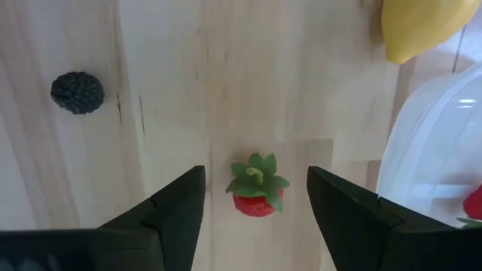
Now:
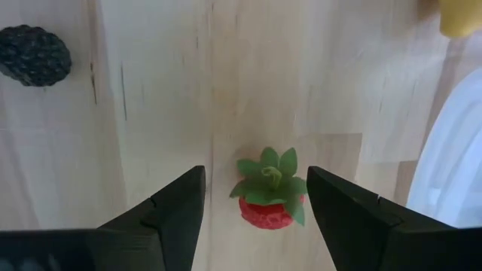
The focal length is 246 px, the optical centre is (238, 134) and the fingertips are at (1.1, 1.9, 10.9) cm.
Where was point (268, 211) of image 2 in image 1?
[254, 202]
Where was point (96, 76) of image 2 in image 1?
[121, 103]
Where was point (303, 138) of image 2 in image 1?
[285, 143]
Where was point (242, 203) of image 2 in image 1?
[235, 196]
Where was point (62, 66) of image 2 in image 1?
[98, 99]
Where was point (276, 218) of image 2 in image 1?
[260, 207]
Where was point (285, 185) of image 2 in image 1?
[267, 182]
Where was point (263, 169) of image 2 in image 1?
[247, 170]
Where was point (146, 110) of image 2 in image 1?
[159, 126]
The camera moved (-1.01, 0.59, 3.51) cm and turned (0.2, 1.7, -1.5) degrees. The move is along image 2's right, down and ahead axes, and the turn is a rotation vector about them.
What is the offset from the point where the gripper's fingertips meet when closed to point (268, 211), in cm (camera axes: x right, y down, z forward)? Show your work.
In image 1: (254, 202)
Lens distortion: small
Without the rotation = (254, 202) rotated by (-0.2, -1.7, 1.5) degrees = (245, 203)
Shift in x = 245 - 268 = -23 px
Pixels from centre = 245 - 238 = 7 px
Depth = (focal length · move right - pixels from centre · move ahead) / shift = (246 · (-1.01) - 7 · 3.51) / (-23) = (-248.46 - 24.57) / (-23) = -273.03 / (-23) = 11.9 cm
Right of the camera = (x - centre x) · depth / focal length = (268 - 238) · 11.9 / 246 = 1.5 cm
Down from the camera = (y - centre y) · depth / focal length = (211 - 134) · 11.9 / 246 = 3.7 cm
Offset = (right, down, depth) - fingertips = (1.5, 3.7, 11.9) - (1.1, 1.9, 10.9) = (0.4, 1.8, 1.0) cm
Between the fingers? no
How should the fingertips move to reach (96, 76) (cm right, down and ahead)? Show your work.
In image 1: (121, 103)
Lens distortion: small
Without the rotation = (121, 103) rotated by (-0.2, -1.7, 1.5) degrees = (113, 100)
Shift in y = 100 - 76 = 24 px
Pixels from centre = 100 - 134 = -34 px
Depth = (focal length · move down - pixels from centre · move ahead) / shift = (246 · 0.59 - (-34) · 3.51) / 24 = (145.14 - (-119.34)) / 24 = 264.48 / 24 = 11.0 cm
Right of the camera ≈ -6.5 cm
Down from the camera ≈ -2.6 cm
Offset = (right, down, depth) - fingertips = (-6.5, -2.6, 11.0) - (1.1, 1.9, 10.9) = (-7.6, -4.5, 0.1) cm
Between the fingers? no
